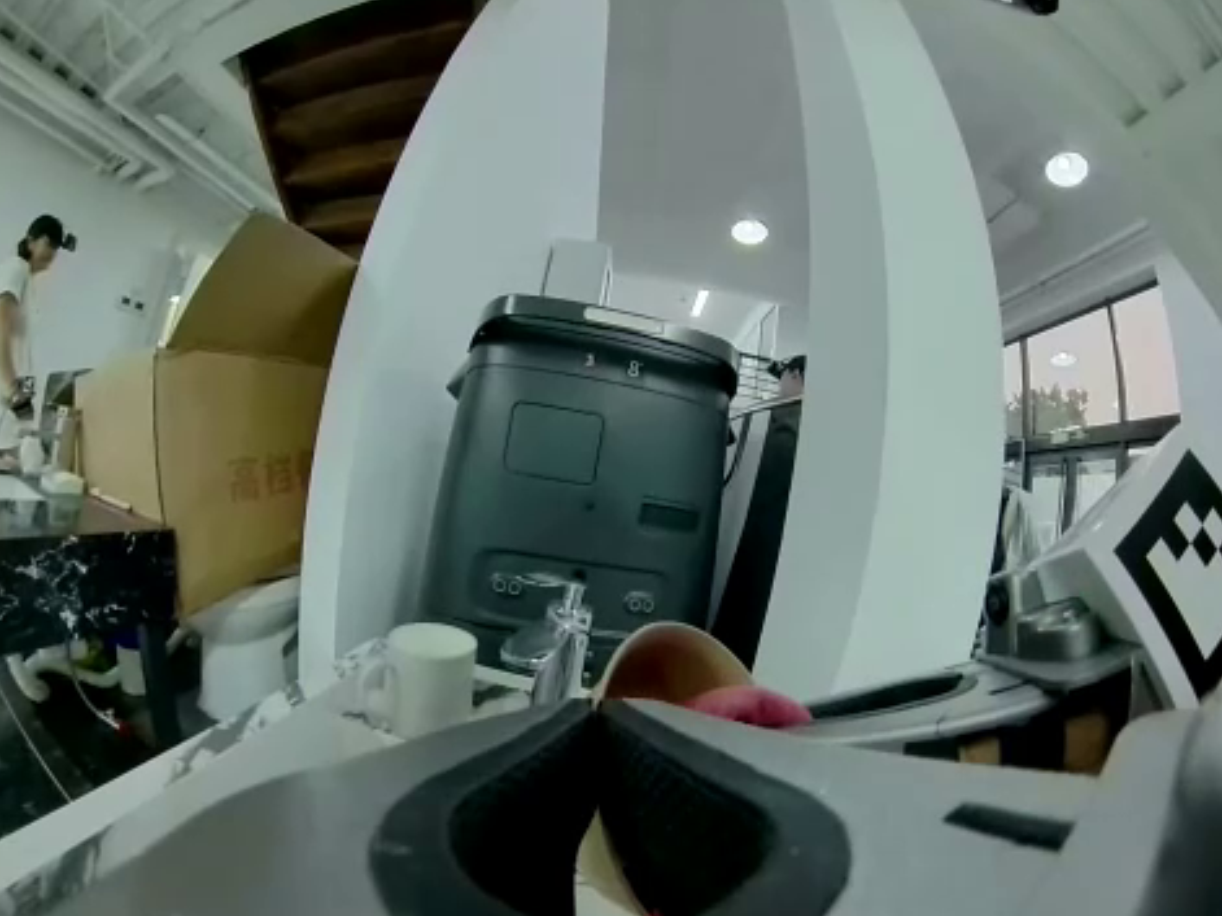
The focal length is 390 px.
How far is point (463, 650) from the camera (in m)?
0.346
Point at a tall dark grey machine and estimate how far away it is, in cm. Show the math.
Pixel: (590, 473)
Edge pixels: (443, 470), (716, 507)
Apparent size = √((716 − 443)² + (507 − 470)²) = 275 px
Real size ≈ 50.8 cm
Distance from the camera = focal length × real size ÷ apparent size = 390 × 50.8 ÷ 275 = 72.0 cm
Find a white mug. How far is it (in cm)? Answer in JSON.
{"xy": [434, 675], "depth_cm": 32.0}
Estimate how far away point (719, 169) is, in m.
2.859
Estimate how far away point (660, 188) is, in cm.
309.9
